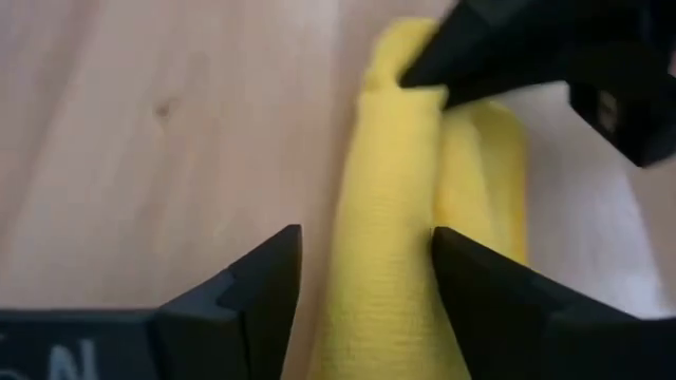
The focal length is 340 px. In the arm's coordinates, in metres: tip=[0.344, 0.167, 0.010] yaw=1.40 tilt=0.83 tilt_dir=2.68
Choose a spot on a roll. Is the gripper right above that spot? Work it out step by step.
Roll: at (396, 253)
Going straight down, the gripper lands at: (372, 249)
Offset right in the picture ≈ 0.005 m
Offset up in the picture ≈ -0.002 m
Picture right, in the arm's axes = (cos(yaw), sin(yaw)) = (cos(1.40), sin(1.40)) = (0.170, 0.985)
Picture up, in the arm's axes = (-sin(yaw), cos(yaw)) = (-0.985, 0.170)
Move = offset right × picture right + offset up × picture up = 0.005 × (0.170, 0.985) + (-0.002) × (-0.985, 0.170) = (0.003, 0.005) m
New position = tip + move = (0.344, 0.167) + (0.003, 0.005) = (0.347, 0.172) m
Distance to move = √(0.003² + 0.005²) = 0.006 m
Lined up (within 0.02 m)? 0.006 < 0.02, so yes
